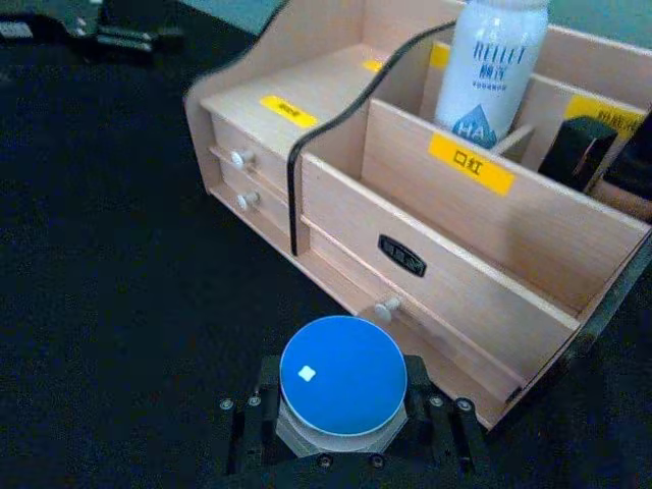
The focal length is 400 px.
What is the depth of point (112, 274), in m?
0.282
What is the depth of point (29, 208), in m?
0.329
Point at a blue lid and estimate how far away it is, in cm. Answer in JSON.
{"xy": [342, 375], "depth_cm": 15.2}
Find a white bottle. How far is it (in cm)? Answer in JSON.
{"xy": [493, 63], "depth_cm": 19.6}
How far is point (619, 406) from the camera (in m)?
0.221
